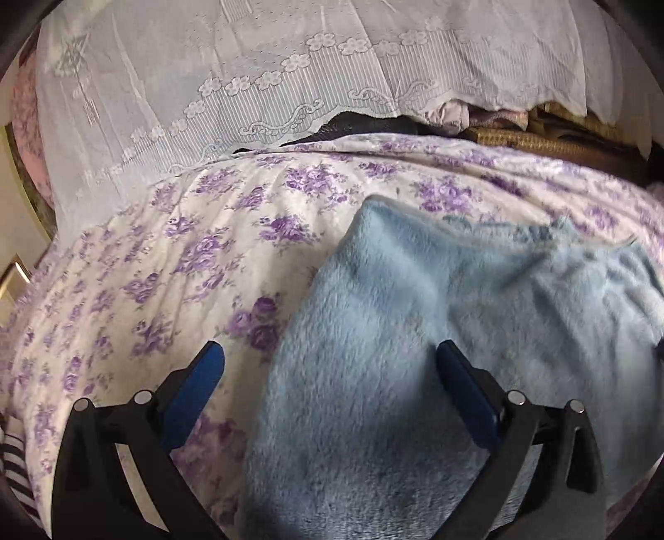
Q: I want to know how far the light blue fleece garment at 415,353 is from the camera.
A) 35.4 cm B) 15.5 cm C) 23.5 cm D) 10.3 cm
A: D)
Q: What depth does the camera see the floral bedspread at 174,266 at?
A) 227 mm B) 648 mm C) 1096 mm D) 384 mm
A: A)
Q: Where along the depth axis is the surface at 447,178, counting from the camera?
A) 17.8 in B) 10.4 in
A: B)
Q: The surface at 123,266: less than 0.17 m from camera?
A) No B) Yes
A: A)
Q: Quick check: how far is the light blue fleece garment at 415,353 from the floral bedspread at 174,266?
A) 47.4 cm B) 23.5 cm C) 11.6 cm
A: B)
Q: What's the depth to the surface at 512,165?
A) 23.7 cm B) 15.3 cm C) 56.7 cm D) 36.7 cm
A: A)
